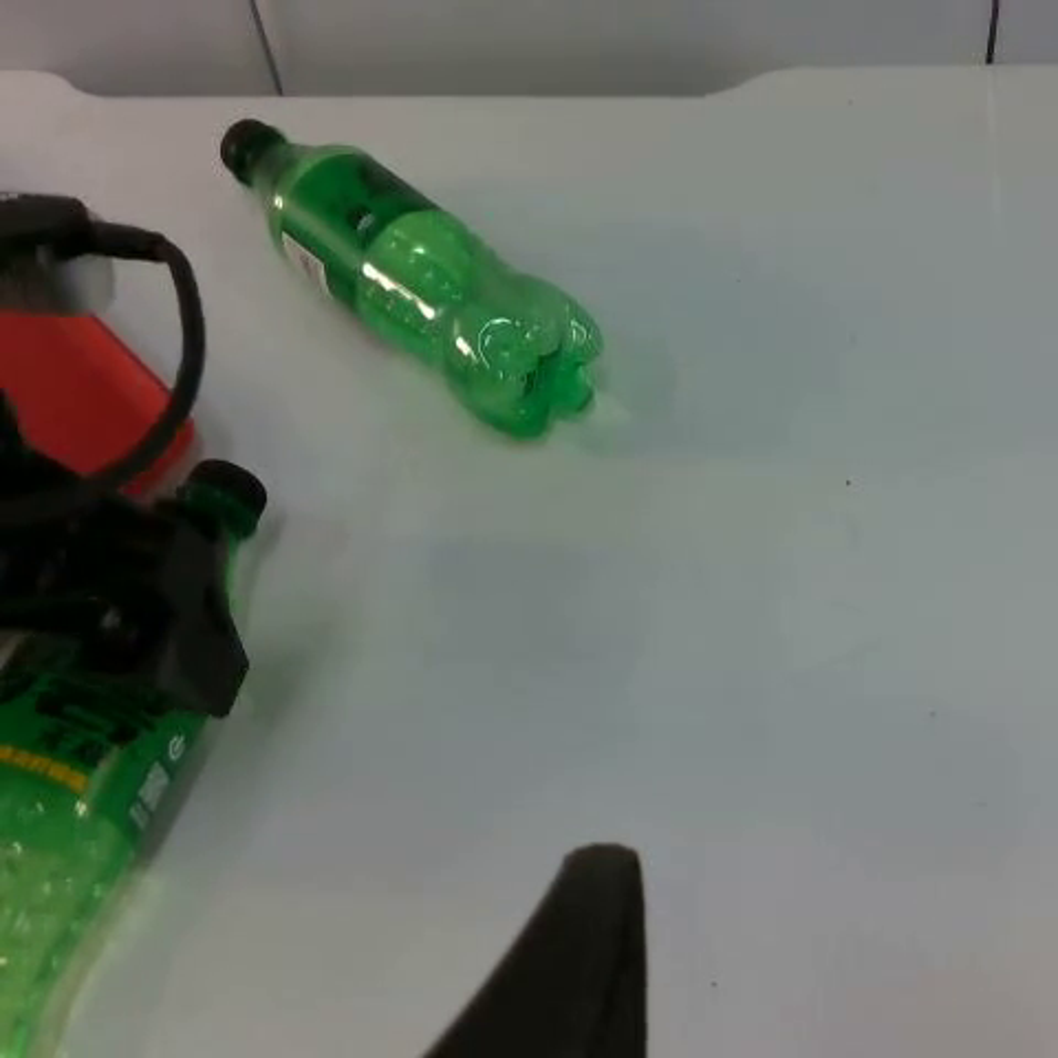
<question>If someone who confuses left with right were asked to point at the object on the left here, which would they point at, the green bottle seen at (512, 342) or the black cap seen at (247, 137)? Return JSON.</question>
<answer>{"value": "the green bottle"}</answer>
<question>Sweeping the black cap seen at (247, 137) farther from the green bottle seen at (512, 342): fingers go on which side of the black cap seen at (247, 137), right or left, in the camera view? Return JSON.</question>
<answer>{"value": "right"}</answer>
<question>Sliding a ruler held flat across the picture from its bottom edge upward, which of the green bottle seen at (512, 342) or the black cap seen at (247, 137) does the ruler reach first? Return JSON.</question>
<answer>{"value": "the green bottle"}</answer>
